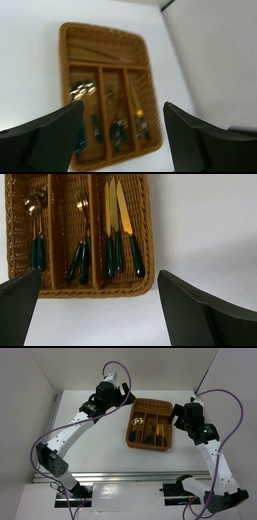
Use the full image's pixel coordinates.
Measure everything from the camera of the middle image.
the spoons at (34, 207) L/R of the jaws: left
TCP lateral offset to the forks at (84, 262) (cm; count right as positive): -3.9
the forks at (84, 262) along-axis distance ahead of gripper (cm): 16.8
axial distance tip to the spoons at (34, 207) (cm): 27.8
